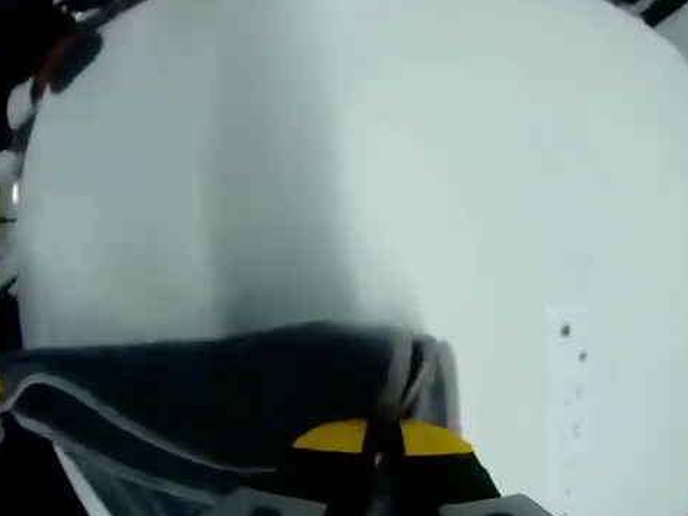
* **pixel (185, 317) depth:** 20.1 centimetres
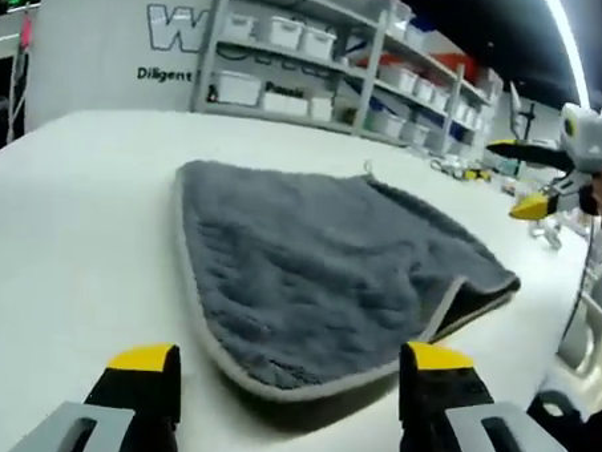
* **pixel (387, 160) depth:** 92.6 centimetres
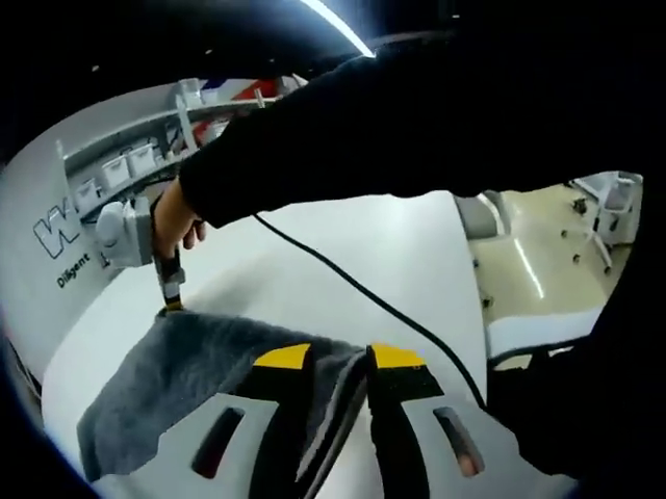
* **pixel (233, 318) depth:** 20.6 centimetres
